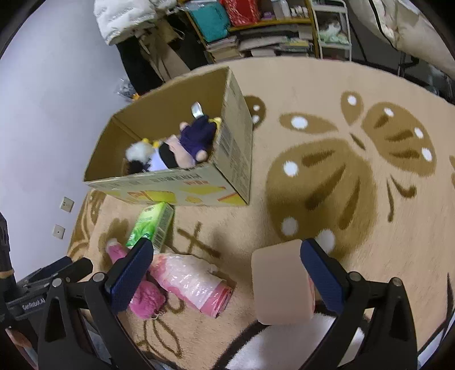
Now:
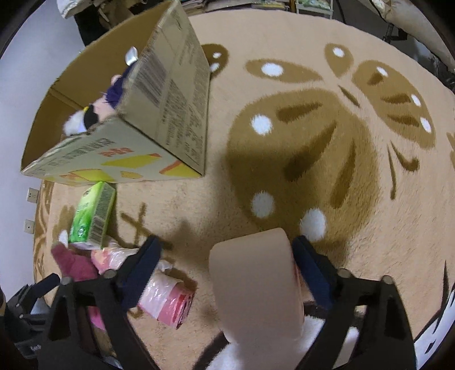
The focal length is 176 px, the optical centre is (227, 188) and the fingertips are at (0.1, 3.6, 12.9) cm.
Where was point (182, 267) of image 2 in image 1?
[226, 270]
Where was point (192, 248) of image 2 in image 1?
[235, 256]
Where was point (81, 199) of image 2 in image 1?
[143, 213]
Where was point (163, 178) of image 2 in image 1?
[217, 204]
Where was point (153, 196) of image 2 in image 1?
[208, 217]
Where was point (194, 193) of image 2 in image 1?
[241, 216]
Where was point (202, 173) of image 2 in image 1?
[247, 203]
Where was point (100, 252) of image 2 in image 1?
[157, 256]
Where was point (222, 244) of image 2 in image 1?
[260, 250]
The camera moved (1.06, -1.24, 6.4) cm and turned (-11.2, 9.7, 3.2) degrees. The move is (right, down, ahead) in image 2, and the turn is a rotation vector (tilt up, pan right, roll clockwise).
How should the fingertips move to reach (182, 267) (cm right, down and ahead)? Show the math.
In image 1: (226, 270)
Lens distortion: small
Corrected for the turn = (226, 270) rotated by (11.2, -9.7, -3.2) degrees = (200, 233)
Shift in y = 233 - 267 = -34 px
Pixels from centre = 233 - 188 = 45 px
Depth = (focal length · move down - pixels from centre · move ahead) / shift = (176 · (-1.24) - 45 · 6.4) / (-34) = (-218.24 - 288) / (-34) = -506.24 / (-34) = 14.9 cm
Right of the camera ≈ -4.1 cm
Down from the camera ≈ 7.3 cm
Offset = (right, down, depth) - fingertips = (-4.1, 7.3, 14.9) - (0.1, 3.6, 12.9) = (-4.2, 3.7, 2.0) cm
Is that point where the fingertips would close? no
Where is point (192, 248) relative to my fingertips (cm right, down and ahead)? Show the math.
In image 1: (235, 256)
Lens distortion: small
Corrected for the turn = (235, 256) rotated by (11.2, -9.7, -3.2) degrees = (208, 219)
Shift in y = 219 - 248 = -29 px
Pixels from centre = 219 - 188 = 31 px
Depth = (focal length · move down - pixels from centre · move ahead) / shift = (176 · (-1.24) - 31 · 6.4) / (-29) = (-218.24 - 198.4) / (-29) = -416.64 / (-29) = 14.4 cm
Right of the camera ≈ -2.9 cm
Down from the camera ≈ 5.1 cm
Offset = (right, down, depth) - fingertips = (-2.9, 5.1, 14.4) - (0.1, 3.6, 12.9) = (-3.0, 1.5, 1.5) cm
Is that point where the fingertips would close? maybe
